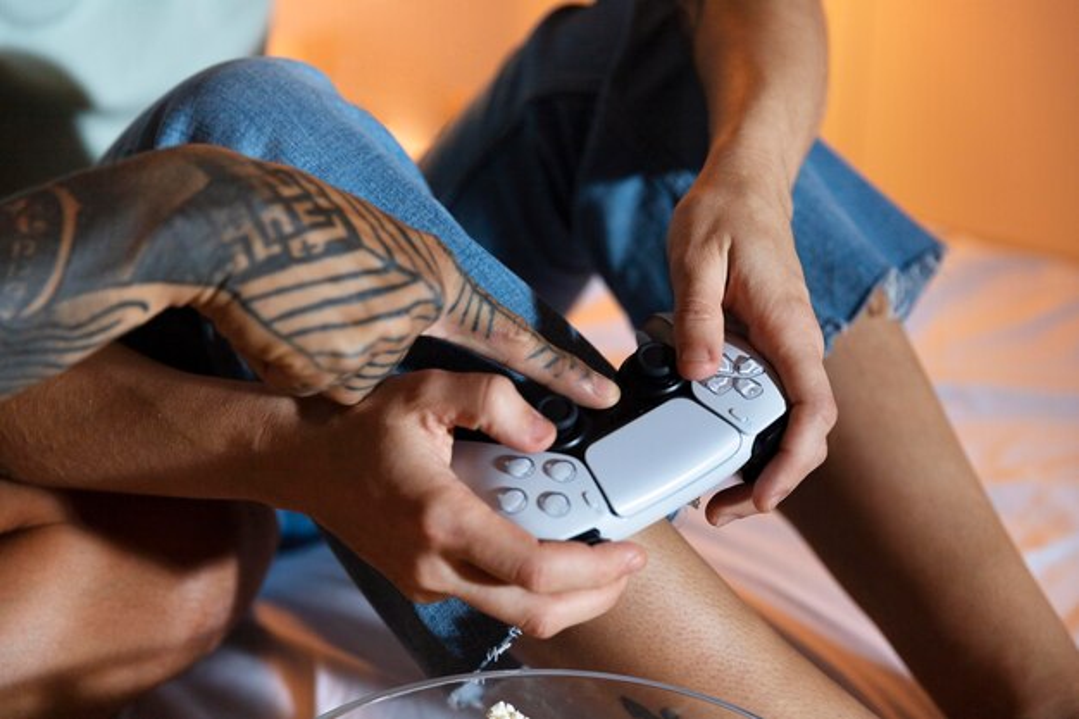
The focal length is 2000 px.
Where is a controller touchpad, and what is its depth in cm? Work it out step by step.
Location: (659, 454)
Opposite edges: (598, 481), (728, 425)
Size in pixels = √((728 − 598)² + (481 − 425)²) = 142 px
True size ≈ 6.0 cm
Depth = focal length × true size ÷ size in pixels = 2000 × 6.0 ÷ 142 = 84.5 cm
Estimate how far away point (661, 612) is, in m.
0.92
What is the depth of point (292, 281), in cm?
79.7
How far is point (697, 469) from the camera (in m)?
0.85
